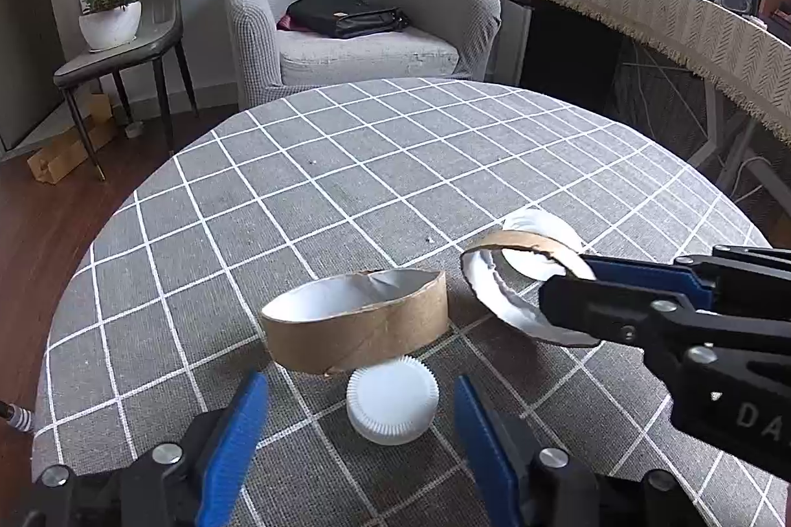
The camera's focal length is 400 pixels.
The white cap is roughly 3.1 centimetres across.
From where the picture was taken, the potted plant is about 84.7 centimetres away.
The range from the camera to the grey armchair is 88.3 centimetres.
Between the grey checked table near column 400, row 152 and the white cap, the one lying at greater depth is the grey checked table.
